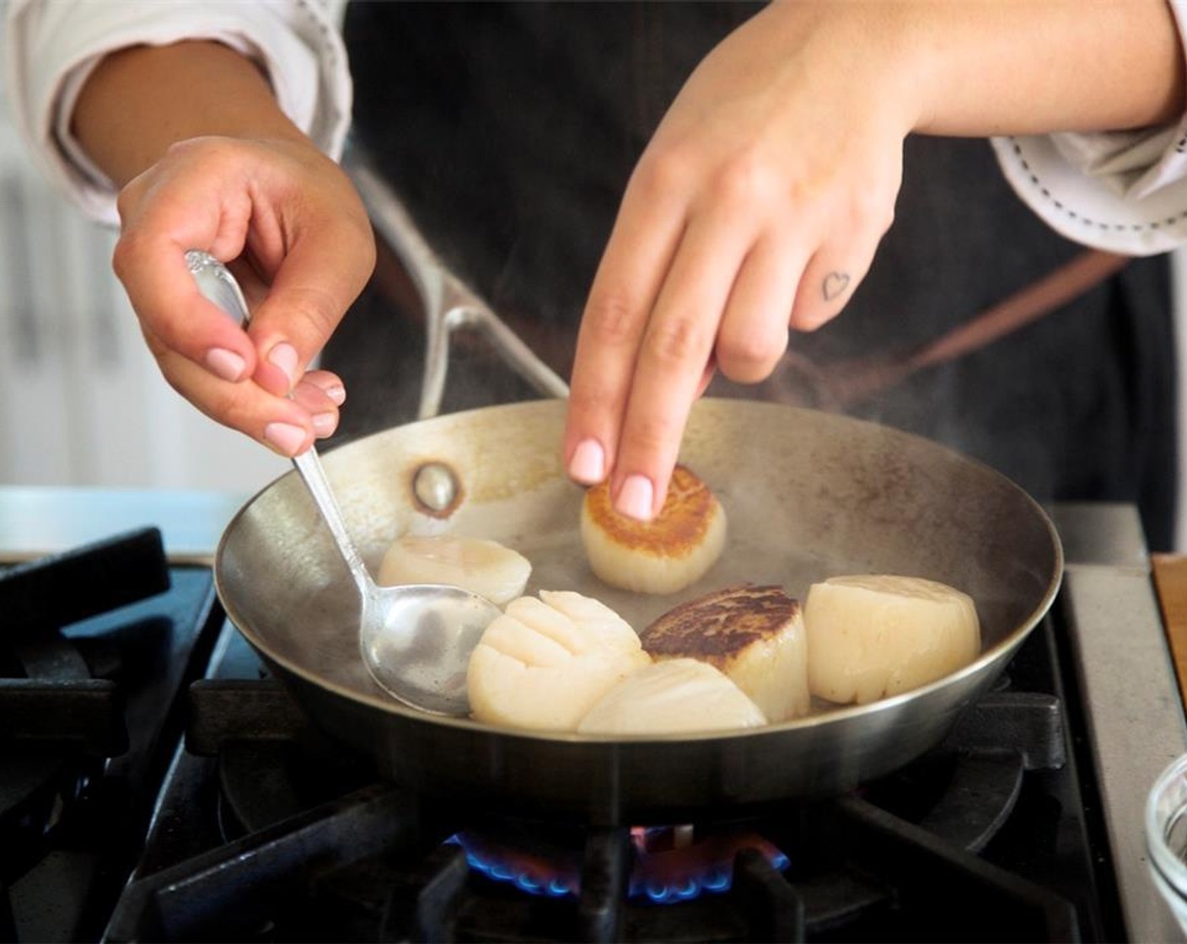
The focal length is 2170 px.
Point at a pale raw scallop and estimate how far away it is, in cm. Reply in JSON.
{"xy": [550, 662], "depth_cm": 60.3}
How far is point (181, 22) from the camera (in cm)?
76.5
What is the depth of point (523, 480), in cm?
77.2
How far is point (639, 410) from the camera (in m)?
0.579
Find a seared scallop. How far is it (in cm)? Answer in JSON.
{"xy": [672, 702], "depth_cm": 57.1}
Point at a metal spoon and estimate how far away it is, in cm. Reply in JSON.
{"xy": [389, 616], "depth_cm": 67.3}
